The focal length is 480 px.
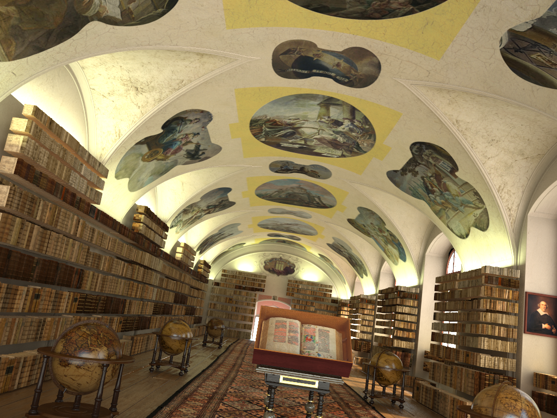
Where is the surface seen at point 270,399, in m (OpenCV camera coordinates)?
(-0.11, 2.33, 6.20)

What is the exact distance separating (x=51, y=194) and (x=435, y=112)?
8.50 m

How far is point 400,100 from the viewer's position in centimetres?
1144

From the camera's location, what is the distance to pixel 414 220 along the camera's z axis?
63.2 feet

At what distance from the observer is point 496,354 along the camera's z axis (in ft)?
41.0

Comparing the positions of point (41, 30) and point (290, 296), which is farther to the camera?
point (290, 296)

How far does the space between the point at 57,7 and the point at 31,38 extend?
2.17ft

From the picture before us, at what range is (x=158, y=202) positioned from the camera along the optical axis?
19824mm

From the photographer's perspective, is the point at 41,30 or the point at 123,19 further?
the point at 123,19

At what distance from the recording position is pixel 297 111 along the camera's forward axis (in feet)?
44.0

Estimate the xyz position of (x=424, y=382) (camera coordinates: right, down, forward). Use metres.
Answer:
(4.42, 4.97, 14.65)

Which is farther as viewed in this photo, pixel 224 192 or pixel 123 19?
pixel 224 192

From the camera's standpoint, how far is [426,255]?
19826 mm

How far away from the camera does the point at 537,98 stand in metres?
8.82

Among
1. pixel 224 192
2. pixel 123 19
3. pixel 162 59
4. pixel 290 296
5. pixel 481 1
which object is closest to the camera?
pixel 481 1

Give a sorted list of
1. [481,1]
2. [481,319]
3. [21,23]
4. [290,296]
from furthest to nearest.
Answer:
1. [290,296]
2. [481,319]
3. [481,1]
4. [21,23]

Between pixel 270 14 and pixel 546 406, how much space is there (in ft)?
33.2

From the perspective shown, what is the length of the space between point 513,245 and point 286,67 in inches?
286

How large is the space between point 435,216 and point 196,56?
9484mm

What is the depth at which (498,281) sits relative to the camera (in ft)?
38.6

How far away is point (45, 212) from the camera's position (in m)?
9.20

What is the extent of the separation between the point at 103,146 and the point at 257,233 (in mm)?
21095

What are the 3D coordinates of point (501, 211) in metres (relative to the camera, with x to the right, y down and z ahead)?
(5.65, -0.18, 12.23)
